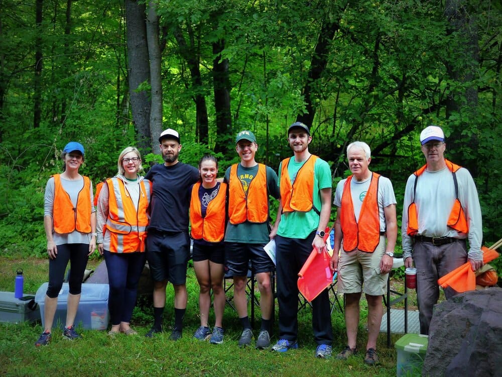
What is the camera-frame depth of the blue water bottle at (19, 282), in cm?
548.8
